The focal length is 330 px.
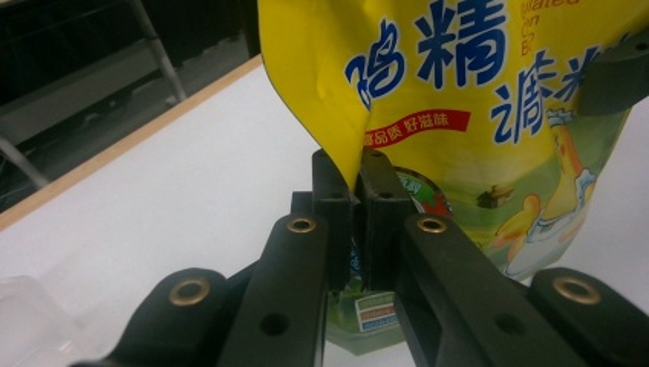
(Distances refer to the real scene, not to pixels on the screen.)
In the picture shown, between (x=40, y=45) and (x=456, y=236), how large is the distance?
211.1 centimetres

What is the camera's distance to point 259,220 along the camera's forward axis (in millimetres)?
294

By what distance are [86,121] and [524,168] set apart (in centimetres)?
229.2

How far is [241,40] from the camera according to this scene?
2.55 meters

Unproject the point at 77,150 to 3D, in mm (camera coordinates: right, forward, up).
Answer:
(-1249, 1663, 168)

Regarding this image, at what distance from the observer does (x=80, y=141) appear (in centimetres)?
172.6

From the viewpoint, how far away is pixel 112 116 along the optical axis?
1.89 m

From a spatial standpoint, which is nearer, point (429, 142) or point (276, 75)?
point (276, 75)

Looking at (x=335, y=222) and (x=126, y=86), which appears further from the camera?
(x=126, y=86)

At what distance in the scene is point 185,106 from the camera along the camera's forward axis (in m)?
0.49

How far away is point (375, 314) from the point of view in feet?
0.39

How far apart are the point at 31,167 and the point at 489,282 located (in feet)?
5.94

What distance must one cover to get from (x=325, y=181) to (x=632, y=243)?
10.33 inches

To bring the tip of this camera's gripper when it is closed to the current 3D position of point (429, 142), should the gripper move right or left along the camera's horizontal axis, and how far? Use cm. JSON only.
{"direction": "right", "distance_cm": 3.0}

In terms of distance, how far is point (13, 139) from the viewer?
1320mm

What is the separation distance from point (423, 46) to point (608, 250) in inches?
9.19

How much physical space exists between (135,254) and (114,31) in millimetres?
1891

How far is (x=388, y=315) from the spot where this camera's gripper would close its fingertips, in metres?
0.06

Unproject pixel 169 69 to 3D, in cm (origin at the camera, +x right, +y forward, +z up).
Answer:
(-82.8, 175.9, 60.9)

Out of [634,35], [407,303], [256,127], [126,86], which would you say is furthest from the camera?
[126,86]

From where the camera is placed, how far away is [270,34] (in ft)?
0.24

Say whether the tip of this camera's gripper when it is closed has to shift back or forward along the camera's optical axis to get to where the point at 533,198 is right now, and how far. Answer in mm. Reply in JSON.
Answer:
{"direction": "forward", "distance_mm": 22}

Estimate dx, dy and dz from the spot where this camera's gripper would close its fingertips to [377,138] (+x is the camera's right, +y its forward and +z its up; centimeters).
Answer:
(1.3, 0.4, 1.1)

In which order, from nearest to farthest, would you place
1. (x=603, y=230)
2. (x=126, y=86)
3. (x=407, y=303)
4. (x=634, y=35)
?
(x=407, y=303)
(x=634, y=35)
(x=603, y=230)
(x=126, y=86)

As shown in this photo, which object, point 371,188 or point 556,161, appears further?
point 556,161

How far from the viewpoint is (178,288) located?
0.06 metres

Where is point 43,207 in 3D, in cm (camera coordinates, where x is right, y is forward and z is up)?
(-29.8, 34.9, -2.5)
